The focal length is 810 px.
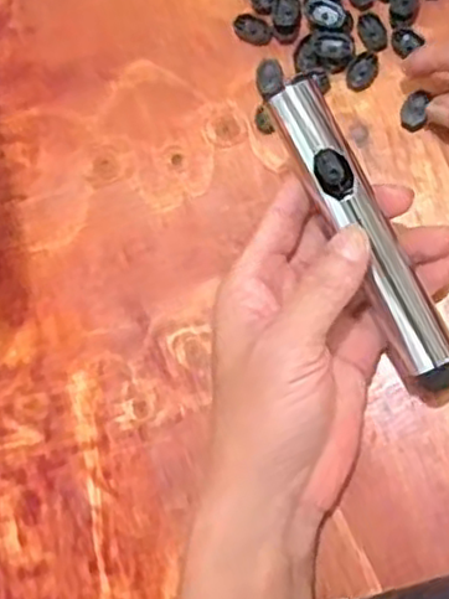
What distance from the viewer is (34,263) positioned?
1.422 ft

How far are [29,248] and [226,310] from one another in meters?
0.136

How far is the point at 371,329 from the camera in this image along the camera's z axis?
0.379 m

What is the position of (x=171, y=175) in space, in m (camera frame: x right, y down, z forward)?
(-0.028, -0.067, 0.432)

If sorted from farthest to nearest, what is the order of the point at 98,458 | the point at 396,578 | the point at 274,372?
the point at 98,458
the point at 396,578
the point at 274,372

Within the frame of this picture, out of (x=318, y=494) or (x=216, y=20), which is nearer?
(x=318, y=494)

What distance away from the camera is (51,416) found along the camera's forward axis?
1.365ft

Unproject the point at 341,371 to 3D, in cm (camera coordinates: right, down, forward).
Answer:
(5.4, 3.2, 37.1)

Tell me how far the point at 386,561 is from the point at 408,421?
6.2cm

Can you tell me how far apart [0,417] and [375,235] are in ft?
0.675

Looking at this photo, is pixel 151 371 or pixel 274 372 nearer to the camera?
pixel 274 372

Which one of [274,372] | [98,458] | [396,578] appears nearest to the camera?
[274,372]

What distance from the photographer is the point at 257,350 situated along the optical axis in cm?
33.4

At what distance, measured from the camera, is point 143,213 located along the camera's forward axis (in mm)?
430

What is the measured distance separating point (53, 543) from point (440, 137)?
0.273 m

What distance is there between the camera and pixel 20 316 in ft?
1.410

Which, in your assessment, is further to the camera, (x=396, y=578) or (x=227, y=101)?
(x=227, y=101)

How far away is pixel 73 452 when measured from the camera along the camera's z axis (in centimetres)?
41.1

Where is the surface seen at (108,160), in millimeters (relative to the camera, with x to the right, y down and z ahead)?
(-62, -76, 439)

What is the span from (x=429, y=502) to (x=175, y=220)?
187 mm

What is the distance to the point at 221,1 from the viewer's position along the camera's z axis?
44.3 cm

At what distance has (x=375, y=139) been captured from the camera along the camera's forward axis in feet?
1.364

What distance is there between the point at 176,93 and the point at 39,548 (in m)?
0.237
